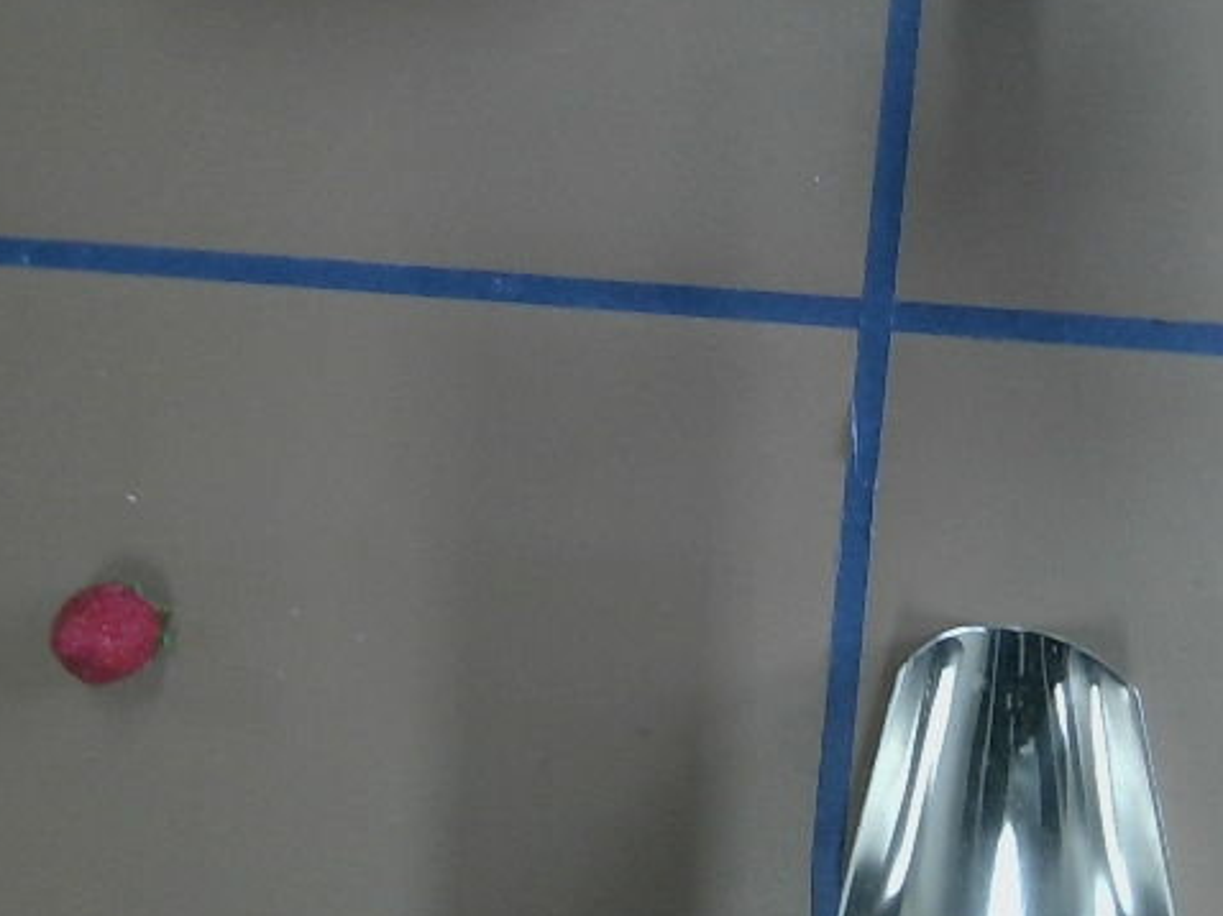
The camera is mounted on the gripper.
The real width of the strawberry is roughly 3 centimeters.
